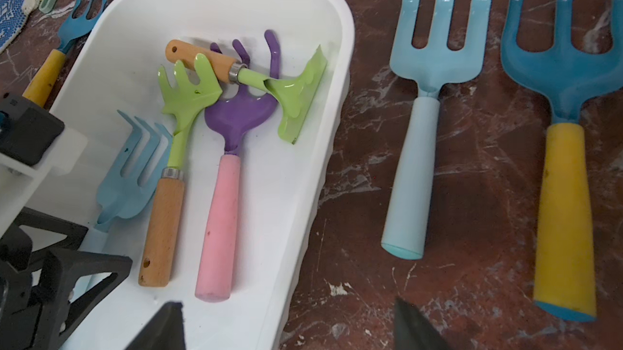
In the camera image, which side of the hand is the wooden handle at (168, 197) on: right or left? left
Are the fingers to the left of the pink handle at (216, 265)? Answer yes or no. no
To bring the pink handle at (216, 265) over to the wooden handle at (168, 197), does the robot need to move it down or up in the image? up
